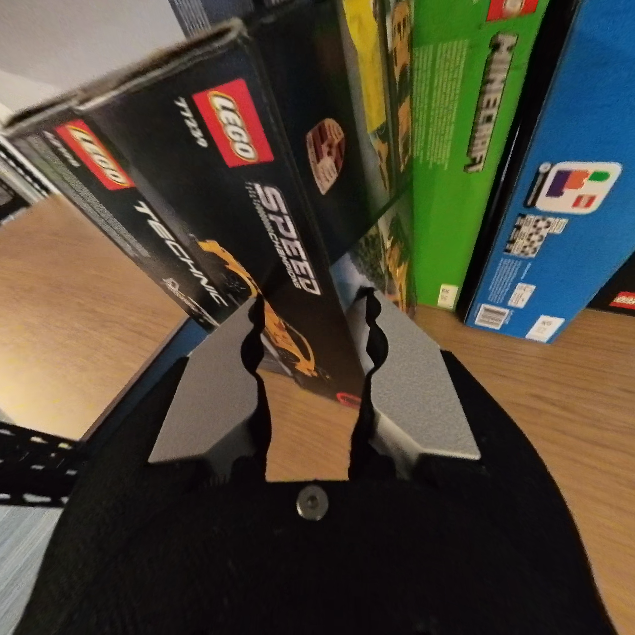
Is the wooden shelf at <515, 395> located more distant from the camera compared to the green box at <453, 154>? Yep
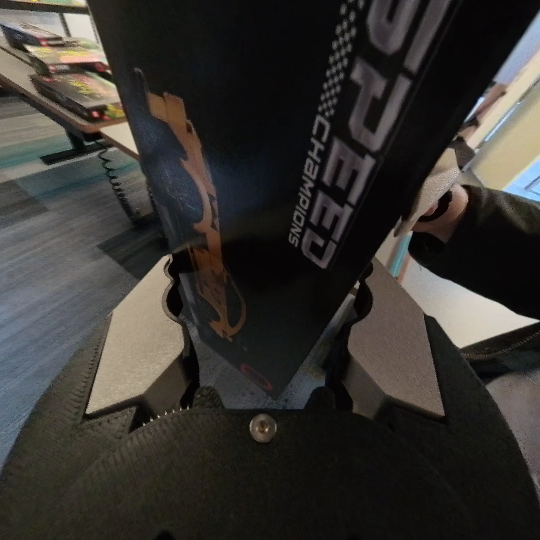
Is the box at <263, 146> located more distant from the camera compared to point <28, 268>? Nope
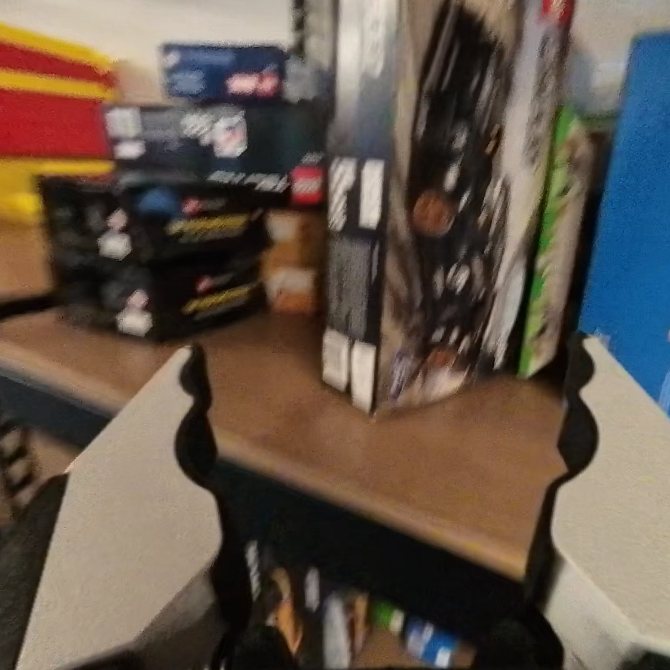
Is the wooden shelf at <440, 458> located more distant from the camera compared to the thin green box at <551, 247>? Nope
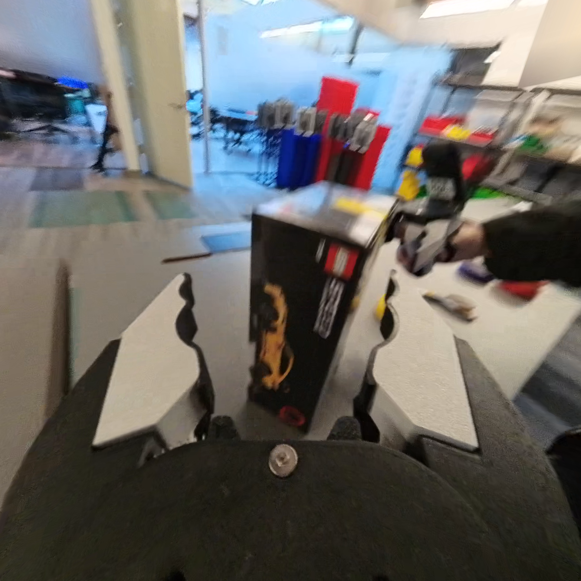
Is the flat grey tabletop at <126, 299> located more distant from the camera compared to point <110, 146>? Nope
